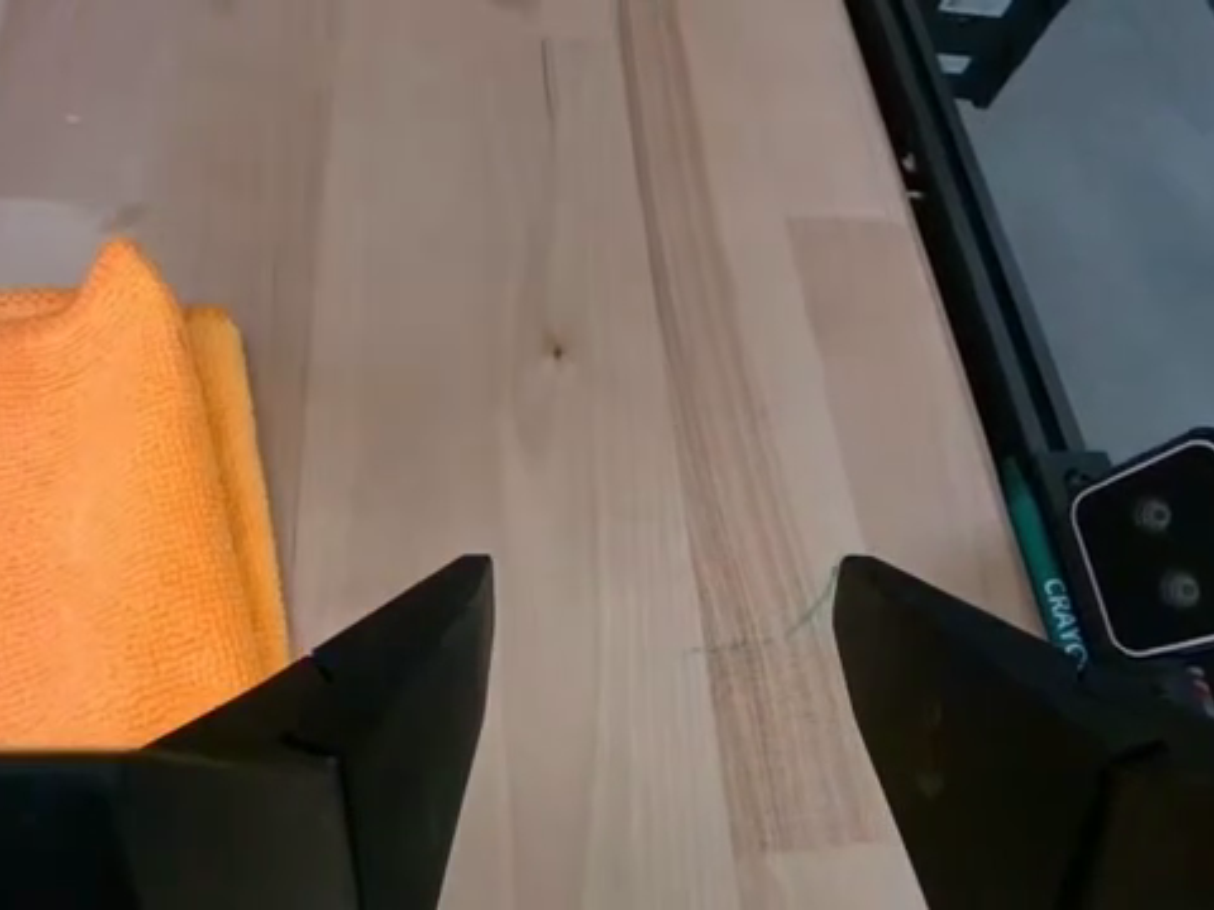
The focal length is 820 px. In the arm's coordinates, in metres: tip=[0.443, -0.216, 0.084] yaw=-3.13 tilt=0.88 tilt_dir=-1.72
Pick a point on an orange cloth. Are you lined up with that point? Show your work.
Orange cloth: at (29, 570)
Going straight down, the gripper lands at: (566, 735)
Gap right in the image ~ -0.119 m
Gap up in the image ~ 0.030 m
Image right, in the arm's axes = (cos(yaw), sin(yaw)) = (cos(-3.13), sin(-3.13)) = (-1.000, -0.012)
Image up, in the arm's axes = (-sin(yaw), cos(yaw)) = (0.012, -1.000)
Move = gap right * image right + gap up * image up = -0.119 * (-1.000, -0.012) + 0.030 * (0.012, -1.000) = (0.119, -0.029) m
Goal = tip + move = (0.443, -0.216) + (0.119, -0.029) = (0.562, -0.245) m
Length of the move = sqrt(0.119**2 + (-0.029)**2) = 0.122 m
Lined up (within 0.02 m)? 0.122 >= 0.02, so no
